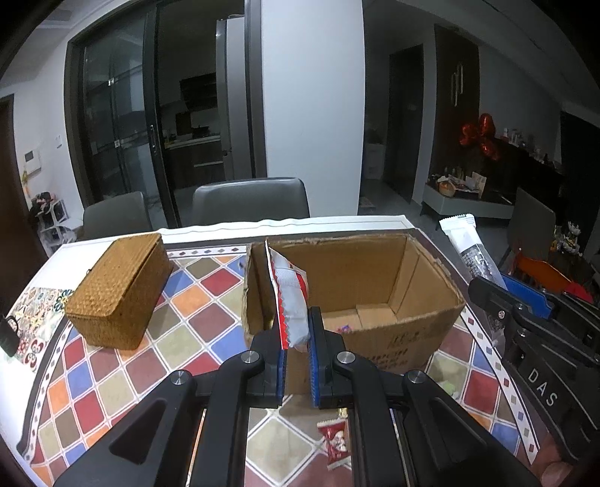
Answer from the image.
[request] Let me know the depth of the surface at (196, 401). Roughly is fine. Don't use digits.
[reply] Six centimetres
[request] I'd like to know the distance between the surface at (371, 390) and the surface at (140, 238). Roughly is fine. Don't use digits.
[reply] Fifty-four centimetres
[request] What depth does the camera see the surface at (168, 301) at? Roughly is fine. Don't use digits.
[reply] Forty-one centimetres
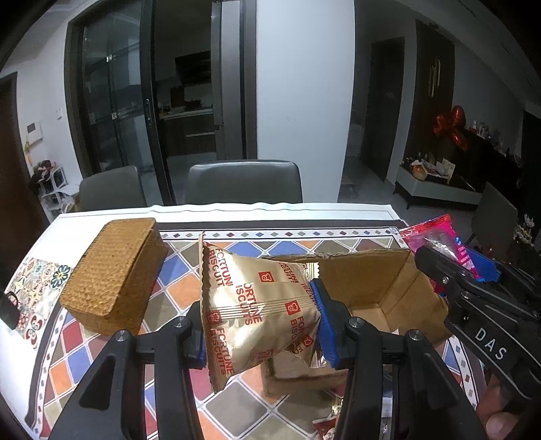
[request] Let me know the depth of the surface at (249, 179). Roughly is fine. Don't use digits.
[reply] Sixty-four centimetres
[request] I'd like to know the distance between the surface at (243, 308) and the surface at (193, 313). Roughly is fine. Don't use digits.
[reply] Two centimetres
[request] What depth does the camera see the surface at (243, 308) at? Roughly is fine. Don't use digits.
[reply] Eight centimetres
